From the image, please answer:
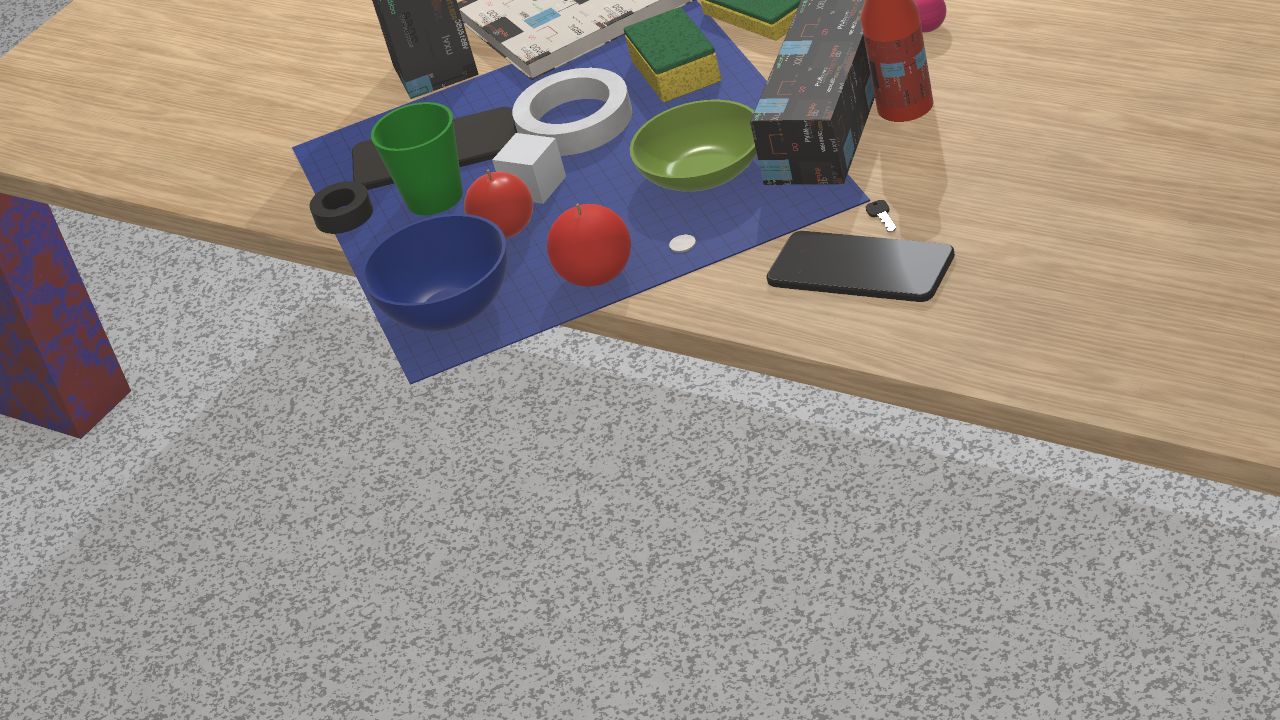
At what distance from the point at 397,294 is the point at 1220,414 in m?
0.71

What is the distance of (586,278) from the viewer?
2.03 m

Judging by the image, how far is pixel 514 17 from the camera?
2.41 metres

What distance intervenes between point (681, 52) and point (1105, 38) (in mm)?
385

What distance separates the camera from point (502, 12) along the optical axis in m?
2.42

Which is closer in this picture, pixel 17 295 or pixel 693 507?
pixel 693 507

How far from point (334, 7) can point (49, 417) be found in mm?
1128

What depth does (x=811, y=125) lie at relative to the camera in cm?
206.8

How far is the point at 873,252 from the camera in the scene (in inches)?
78.95

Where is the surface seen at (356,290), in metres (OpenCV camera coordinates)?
(-0.416, -0.102, 3.579)

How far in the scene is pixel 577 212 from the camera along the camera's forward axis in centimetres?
203.6

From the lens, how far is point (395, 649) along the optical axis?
9.739 feet

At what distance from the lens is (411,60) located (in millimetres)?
2344

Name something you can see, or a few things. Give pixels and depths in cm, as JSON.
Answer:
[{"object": "phone", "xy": [861, 266], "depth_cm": 199.4}]

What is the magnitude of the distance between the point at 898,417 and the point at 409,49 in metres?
1.01

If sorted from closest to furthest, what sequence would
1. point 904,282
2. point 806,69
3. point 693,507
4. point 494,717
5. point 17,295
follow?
1. point 904,282
2. point 806,69
3. point 494,717
4. point 693,507
5. point 17,295

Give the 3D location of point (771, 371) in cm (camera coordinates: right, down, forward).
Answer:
(10.6, 0.9, 196.1)

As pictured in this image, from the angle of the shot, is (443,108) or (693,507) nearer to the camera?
(443,108)
